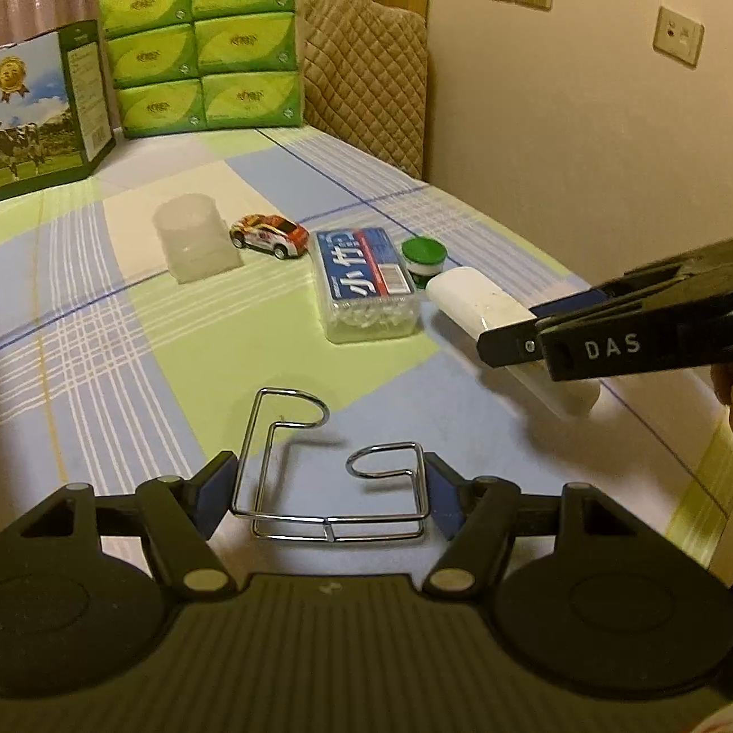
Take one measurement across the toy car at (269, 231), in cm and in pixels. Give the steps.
Actual size: about 2.8 cm
Edges: (265, 251), (274, 215)
Size in pixels = sqrt((274 - 265)^2 + (251 - 215)^2) = 37 px
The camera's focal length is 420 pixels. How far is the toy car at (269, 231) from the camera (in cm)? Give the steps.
Distance from the camera = focal length * actual size / size in pixels = 420 * 2.8 / 37 = 31.8 cm
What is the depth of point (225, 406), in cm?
21.8
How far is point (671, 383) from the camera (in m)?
0.23
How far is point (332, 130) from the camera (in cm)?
72.6
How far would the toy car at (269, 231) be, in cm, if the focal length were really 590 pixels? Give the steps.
Distance from the camera = focal length * actual size / size in pixels = 590 * 2.8 / 37 = 44.6 cm
